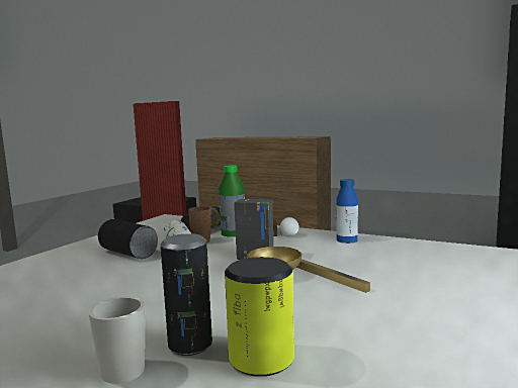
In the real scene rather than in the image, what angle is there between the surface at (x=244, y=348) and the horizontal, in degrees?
90 deg
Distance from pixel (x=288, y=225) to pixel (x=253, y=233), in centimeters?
17 cm
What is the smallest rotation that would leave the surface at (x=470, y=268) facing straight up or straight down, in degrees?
0 deg
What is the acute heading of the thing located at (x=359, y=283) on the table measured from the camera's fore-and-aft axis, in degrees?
37 deg
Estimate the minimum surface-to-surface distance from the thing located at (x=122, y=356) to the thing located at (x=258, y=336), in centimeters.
9 cm
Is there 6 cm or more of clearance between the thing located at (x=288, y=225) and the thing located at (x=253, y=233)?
yes
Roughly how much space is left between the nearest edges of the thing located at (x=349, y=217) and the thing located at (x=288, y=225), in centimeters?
9 cm
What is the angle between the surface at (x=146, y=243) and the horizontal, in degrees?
90 deg
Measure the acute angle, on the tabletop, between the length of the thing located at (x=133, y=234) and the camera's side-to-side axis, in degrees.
39 deg
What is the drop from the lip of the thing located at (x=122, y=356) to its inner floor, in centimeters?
7 cm
